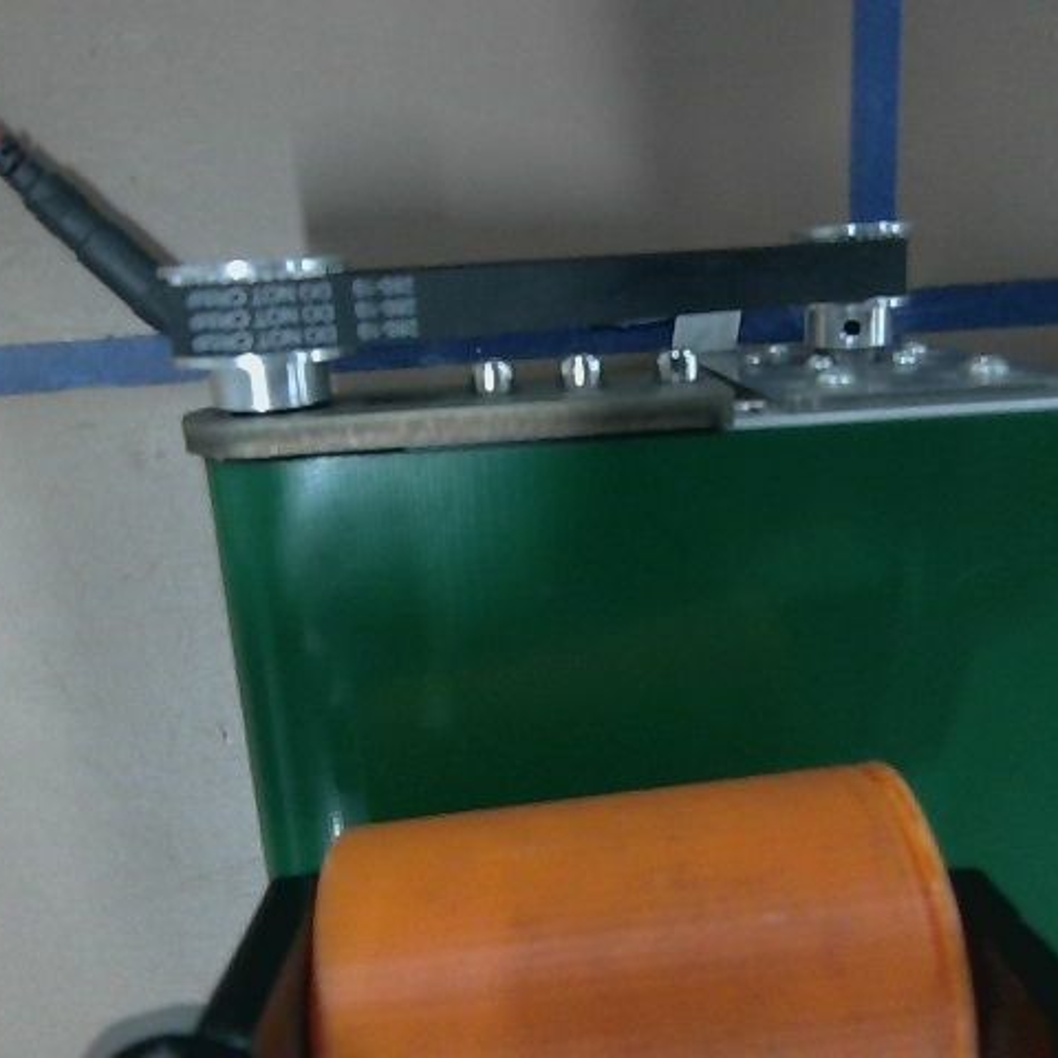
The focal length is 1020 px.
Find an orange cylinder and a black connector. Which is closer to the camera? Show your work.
Orange cylinder: pixel (746, 915), depth ≈ 12.6 cm
Black connector: pixel (104, 247), depth ≈ 20.2 cm
Compare the depths: 12.6 < 20.2
Answer: orange cylinder
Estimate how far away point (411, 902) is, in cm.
13.0
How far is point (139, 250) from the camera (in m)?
0.204
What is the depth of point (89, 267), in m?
0.205
